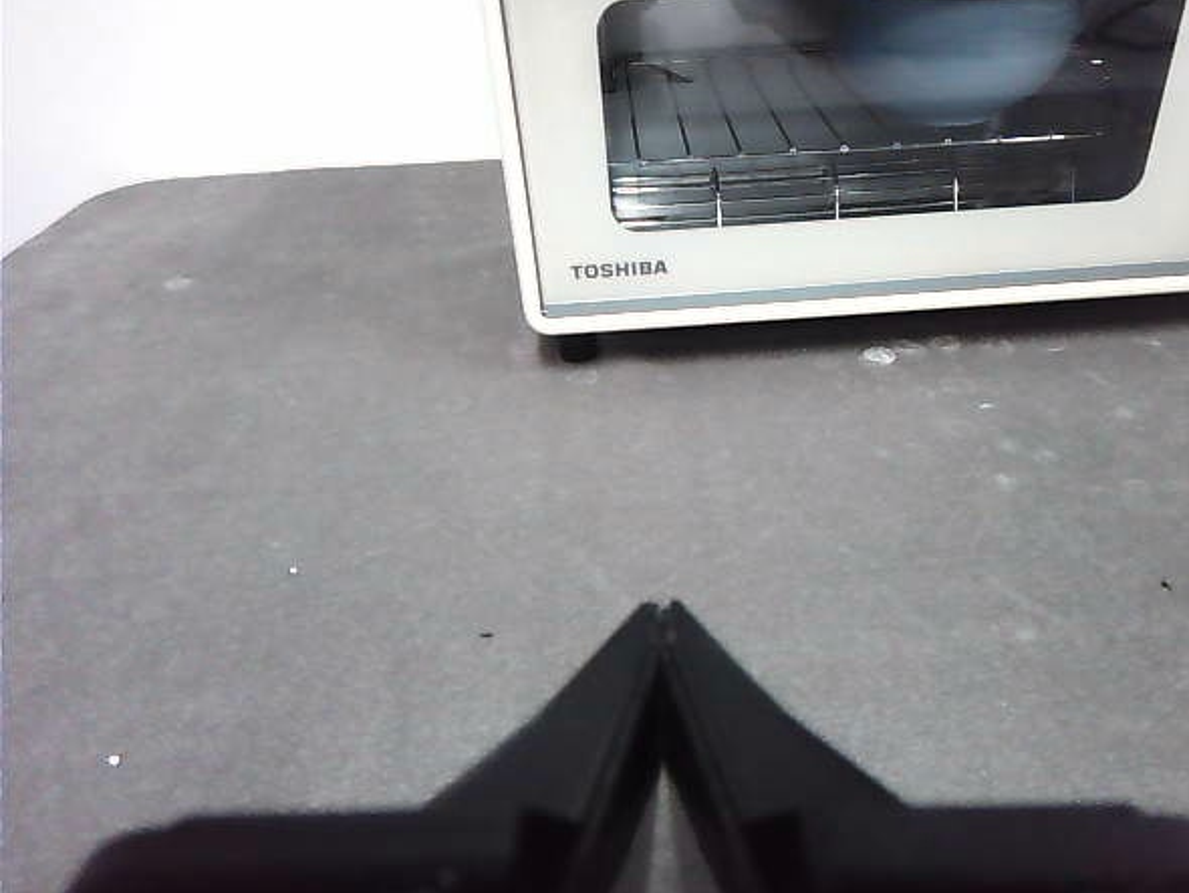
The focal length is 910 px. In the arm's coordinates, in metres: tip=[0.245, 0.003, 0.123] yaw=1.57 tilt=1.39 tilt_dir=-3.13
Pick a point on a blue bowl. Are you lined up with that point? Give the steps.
Blue bowl: pixel (952, 53)
Going straight down, the gripper lands: below the picture
Offset right in the picture ~ 0.111 m
Offset up in the picture ~ 0.289 m
Picture right, in the arm's axes = (cos(yaw), sin(yaw)) = (cos(1.57), sin(1.57)) = (0.001, 1.000)
Picture up, in the arm's axes = (-sin(yaw), cos(yaw)) = (-1.000, 0.001)
Move = offset right * picture right + offset up * picture up = 0.111 * (0.001, 1.000) + 0.289 * (-1.000, 0.001) = (-0.289, 0.111) m
Goal = tip + move = (0.245, 0.003) + (-0.289, 0.111) = (-0.044, 0.114) m
Length of the move = sqrt((-0.289)**2 + 0.111**2) = 0.310 m
Lined up (within 0.02 m)? 0.310 >= 0.02, so no
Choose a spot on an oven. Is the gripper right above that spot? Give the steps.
Oven: pixel (887, 132)
Going straight down, the gripper lands: below the picture
Offset right in the picture ~ 0.090 m
Offset up in the picture ~ 0.291 m
Picture right, in the arm's axes = (cos(yaw), sin(yaw)) = (cos(1.57), sin(1.57)) = (0.001, 1.000)
Picture up, in the arm's axes = (-sin(yaw), cos(yaw)) = (-1.000, 0.001)
Move = offset right * picture right + offset up * picture up = 0.090 * (0.001, 1.000) + 0.291 * (-1.000, 0.001) = (-0.291, 0.090) m
Goal = tip + move = (0.245, 0.003) + (-0.291, 0.090) = (-0.046, 0.093) m
Length of the move = sqrt((-0.291)**2 + 0.090**2) = 0.305 m
Lined up (within 0.02 m)? 0.305 >= 0.02, so no
